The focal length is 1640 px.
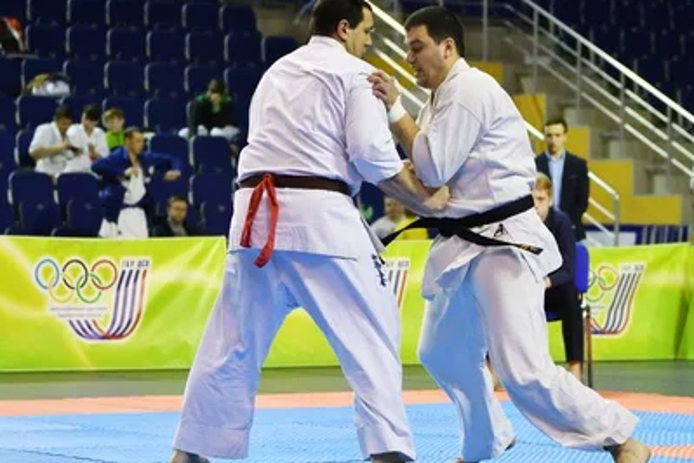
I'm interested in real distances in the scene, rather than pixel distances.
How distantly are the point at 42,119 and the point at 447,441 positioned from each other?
9.28 metres

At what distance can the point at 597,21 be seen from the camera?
20.6 meters

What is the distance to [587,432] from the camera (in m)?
5.65

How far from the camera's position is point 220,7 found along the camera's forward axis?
18.7 metres

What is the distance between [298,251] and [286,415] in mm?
3237

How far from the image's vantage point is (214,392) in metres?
5.81

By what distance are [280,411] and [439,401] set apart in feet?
4.01

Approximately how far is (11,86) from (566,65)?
657 cm

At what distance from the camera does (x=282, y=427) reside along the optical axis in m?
8.00

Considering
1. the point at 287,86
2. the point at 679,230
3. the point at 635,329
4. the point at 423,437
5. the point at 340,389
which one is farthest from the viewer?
the point at 679,230

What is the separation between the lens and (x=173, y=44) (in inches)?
698

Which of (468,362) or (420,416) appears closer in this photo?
(468,362)

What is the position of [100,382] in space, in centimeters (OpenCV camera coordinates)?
(-164, 100, 1101)

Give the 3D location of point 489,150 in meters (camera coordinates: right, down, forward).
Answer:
(0.51, -0.29, 5.91)

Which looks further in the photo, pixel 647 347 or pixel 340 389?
pixel 647 347

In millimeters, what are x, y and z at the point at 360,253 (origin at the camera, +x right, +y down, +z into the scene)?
(48, 75, 5695)

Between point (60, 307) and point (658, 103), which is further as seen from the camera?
point (658, 103)

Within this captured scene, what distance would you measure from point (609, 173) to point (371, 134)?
1304cm

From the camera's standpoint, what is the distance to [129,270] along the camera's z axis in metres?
12.2

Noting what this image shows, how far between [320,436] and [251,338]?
186 cm

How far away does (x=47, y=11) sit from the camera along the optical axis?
1775 cm

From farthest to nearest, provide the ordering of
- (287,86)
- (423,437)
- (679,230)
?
(679,230) → (423,437) → (287,86)

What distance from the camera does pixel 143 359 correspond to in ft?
40.1
